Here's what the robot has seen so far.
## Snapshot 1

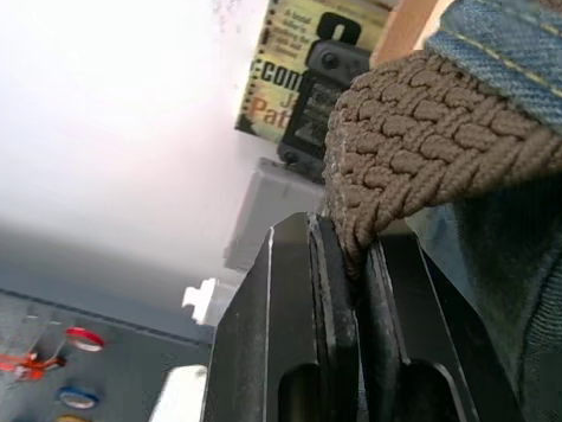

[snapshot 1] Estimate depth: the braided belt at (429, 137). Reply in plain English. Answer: Approximately 6.8 centimetres.
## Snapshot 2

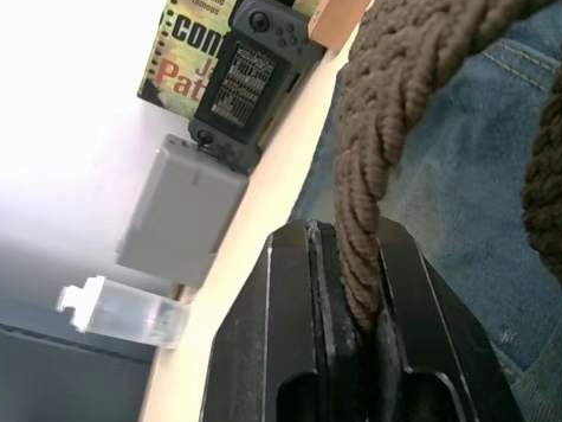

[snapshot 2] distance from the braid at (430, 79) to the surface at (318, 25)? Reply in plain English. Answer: Around 44.4 centimetres.
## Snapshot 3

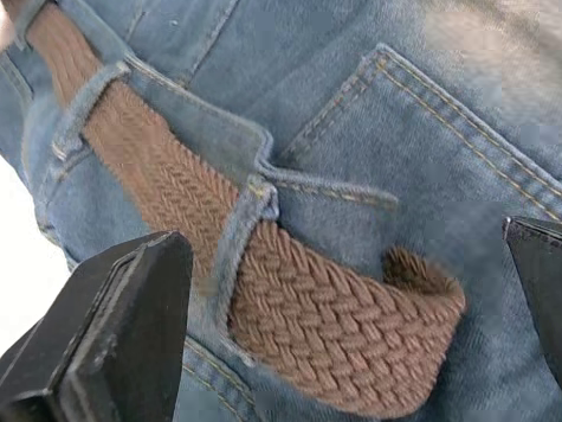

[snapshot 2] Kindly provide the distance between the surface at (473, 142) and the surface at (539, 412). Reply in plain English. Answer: Estimated: 12.2 centimetres.
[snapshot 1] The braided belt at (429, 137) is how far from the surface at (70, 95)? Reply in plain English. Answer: I'd say 87.5 centimetres.
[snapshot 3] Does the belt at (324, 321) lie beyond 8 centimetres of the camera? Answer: yep
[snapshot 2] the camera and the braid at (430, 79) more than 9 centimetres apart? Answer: nope
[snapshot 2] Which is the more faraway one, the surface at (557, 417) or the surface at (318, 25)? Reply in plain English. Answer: The surface at (318, 25) is the more distant one.
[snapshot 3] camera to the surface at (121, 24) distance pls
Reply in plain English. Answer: Approximately 25.1 centimetres.
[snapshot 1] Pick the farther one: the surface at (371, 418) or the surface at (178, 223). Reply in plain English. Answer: The surface at (178, 223) is farther.
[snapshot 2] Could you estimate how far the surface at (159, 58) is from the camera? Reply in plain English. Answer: 60.5 centimetres from the camera.
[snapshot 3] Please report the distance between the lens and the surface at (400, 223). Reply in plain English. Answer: About 13.1 centimetres.
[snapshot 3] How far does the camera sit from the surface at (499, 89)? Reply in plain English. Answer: The surface at (499, 89) sits about 13.1 centimetres away.
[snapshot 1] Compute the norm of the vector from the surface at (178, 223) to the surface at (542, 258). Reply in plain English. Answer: Roughly 92.0 centimetres in a straight line.
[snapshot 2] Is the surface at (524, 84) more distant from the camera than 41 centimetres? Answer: nope
